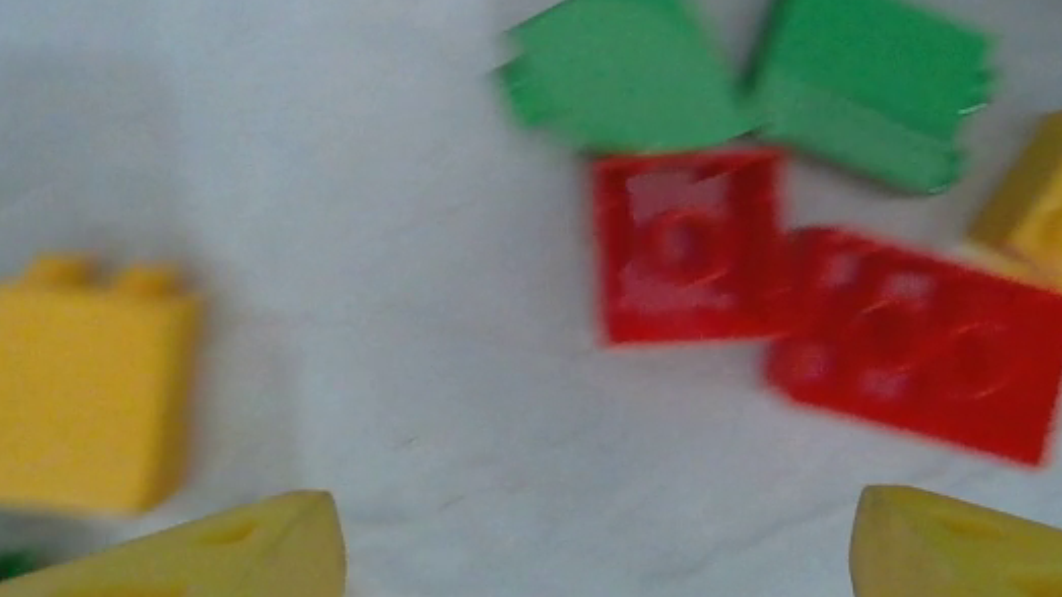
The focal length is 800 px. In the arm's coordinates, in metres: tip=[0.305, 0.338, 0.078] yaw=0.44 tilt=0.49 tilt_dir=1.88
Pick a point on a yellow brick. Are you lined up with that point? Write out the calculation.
Yellow brick: at (80, 421)
Where the gripper would land: (572, 418)
Error right in the image ≈ -0.085 m
Error up in the image ≈ 0.005 m
Image right, in the arm's axes = (cos(yaw), sin(yaw)) = (cos(0.44), sin(0.44)) = (0.905, 0.426)
Image up, in the arm's axes = (-sin(yaw), cos(yaw)) = (-0.426, 0.905)
Move = error right × image right + error up × image up = -0.085 × (0.905, 0.426) + 0.005 × (-0.426, 0.905) = (-0.079, -0.032) m
New position = tip + move = (0.305, 0.338) + (-0.079, -0.032) = (0.226, 0.306) m
Distance to move = √((-0.079)² + (-0.032)²) = 0.085 m
Lined up (within 0.02 m)? 0.085 ≥ 0.02, so no
